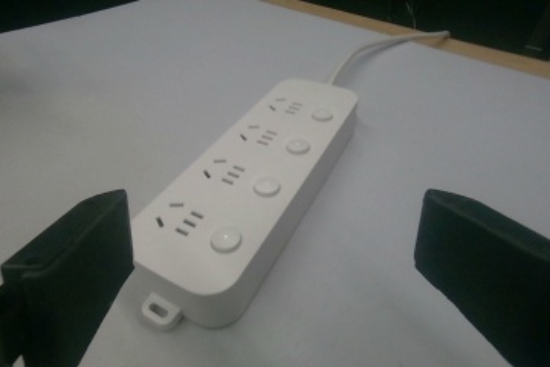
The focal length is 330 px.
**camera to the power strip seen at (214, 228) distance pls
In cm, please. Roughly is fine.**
That's 17 cm.

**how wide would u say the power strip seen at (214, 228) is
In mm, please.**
About 71 mm, judging by the image.

